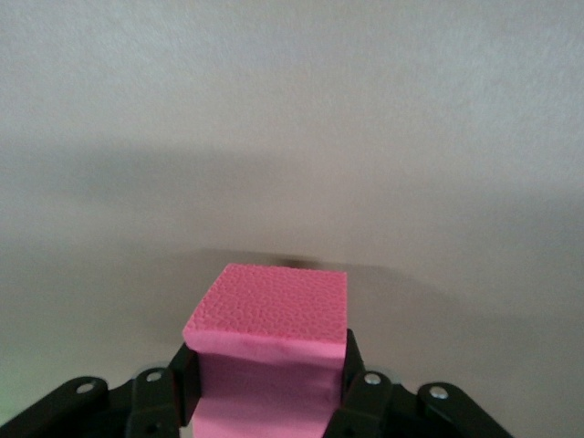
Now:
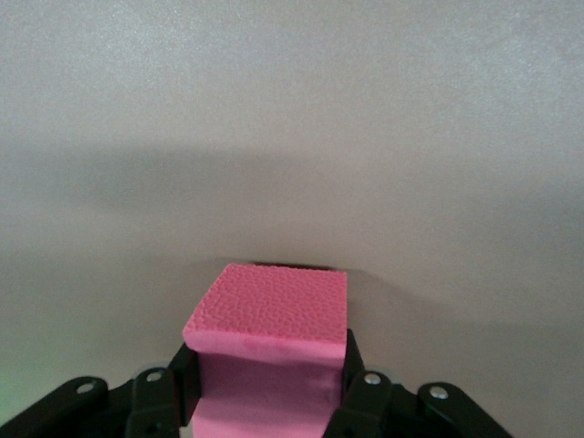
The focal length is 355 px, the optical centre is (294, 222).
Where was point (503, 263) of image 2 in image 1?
[469, 282]
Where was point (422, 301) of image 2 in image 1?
[401, 313]
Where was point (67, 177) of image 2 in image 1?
[90, 202]
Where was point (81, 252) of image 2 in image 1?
[100, 268]
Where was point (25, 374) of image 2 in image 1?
[40, 379]
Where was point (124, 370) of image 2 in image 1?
[135, 374]
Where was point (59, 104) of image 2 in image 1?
[86, 139]
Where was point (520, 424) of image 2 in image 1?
hidden
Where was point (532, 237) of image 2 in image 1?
[492, 261]
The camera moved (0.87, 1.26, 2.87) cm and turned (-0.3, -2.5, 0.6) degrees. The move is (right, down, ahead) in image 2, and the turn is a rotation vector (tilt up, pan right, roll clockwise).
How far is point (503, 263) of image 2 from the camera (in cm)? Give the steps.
Same point in image 1: (469, 282)
Lens distortion: small
Corrected for the turn = (469, 282) rotated by (0.3, 2.5, -0.6) degrees = (489, 279)
Disparity in y = 279 - 263 = 16 px
Pixels from centre = 279 - 222 = 57 px
Depth = (focal length * move down - pixels from centre * move ahead) / disparity = (355 * 1.26 - 57 * 2.87) / 16 = (447.3 - 163.59) / 16 = 283.71 / 16 = 17.7 cm
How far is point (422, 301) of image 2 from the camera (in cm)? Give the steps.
Same point in image 1: (401, 313)
Lens distortion: small
Corrected for the turn = (401, 313) rotated by (0.3, 2.5, -0.6) degrees = (419, 311)
Disparity in y = 311 - 301 = 10 px
Pixels from centre = 311 - 222 = 89 px
Depth = (focal length * move down - pixels from centre * move ahead) / disparity = (355 * 1.26 - 89 * 2.87) / 10 = (447.3 - 255.43) / 10 = 191.87 / 10 = 19.2 cm
